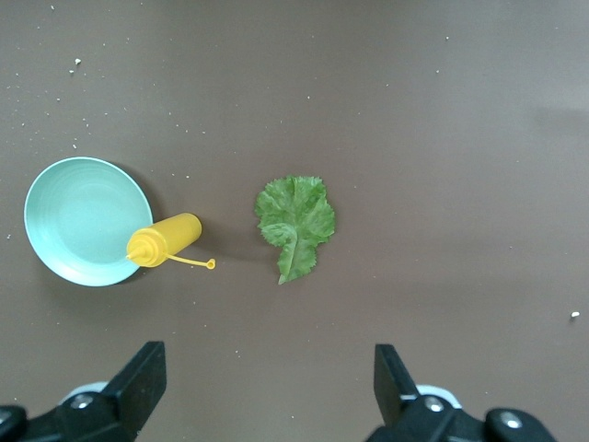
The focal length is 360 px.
The image puts the spot at x=146, y=332 at a depth of 59.0 cm.
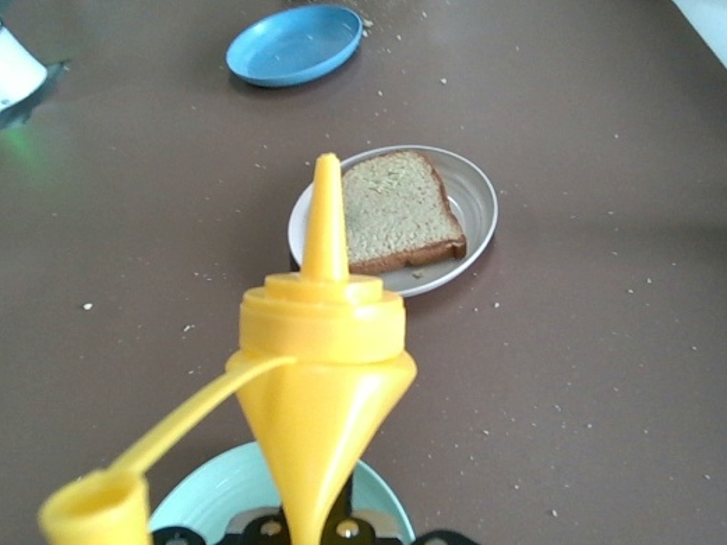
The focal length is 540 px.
The image puts the spot at x=458, y=234 at a depth of 48.3 cm.
